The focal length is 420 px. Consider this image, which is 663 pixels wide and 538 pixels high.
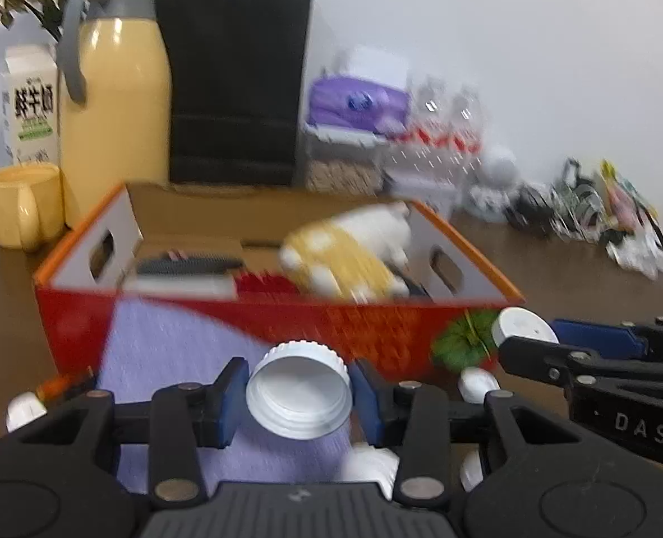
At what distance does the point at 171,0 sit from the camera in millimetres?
459

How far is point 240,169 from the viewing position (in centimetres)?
57.0

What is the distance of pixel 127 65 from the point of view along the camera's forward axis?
37.2 cm

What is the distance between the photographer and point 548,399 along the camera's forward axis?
291 millimetres

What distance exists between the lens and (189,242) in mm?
438

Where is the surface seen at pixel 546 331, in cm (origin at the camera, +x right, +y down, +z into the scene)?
(11.5, 3.3, 20.1)

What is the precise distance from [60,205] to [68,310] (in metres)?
0.278

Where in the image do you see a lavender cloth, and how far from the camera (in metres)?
[169, 343], 0.196 metres

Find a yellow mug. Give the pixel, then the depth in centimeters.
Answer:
(23,203), 33.5 centimeters

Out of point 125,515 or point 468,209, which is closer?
point 125,515

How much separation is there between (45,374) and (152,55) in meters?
0.354

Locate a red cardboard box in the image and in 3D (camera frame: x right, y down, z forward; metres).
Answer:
(331, 328), at (0.000, 0.036, 0.252)

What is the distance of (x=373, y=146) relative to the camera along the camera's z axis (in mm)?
548

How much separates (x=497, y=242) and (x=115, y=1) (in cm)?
61.0

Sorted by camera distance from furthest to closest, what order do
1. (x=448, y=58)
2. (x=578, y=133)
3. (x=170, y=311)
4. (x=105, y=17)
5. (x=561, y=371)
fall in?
(x=578, y=133), (x=448, y=58), (x=105, y=17), (x=170, y=311), (x=561, y=371)

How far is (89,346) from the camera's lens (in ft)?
0.746

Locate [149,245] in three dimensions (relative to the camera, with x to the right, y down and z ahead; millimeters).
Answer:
(-195, -26, 421)

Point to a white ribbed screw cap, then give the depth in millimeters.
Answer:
[298, 394], 147 millimeters

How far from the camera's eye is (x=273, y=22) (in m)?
0.484

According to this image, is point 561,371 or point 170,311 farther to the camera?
point 170,311

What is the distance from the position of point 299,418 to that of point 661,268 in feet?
2.723
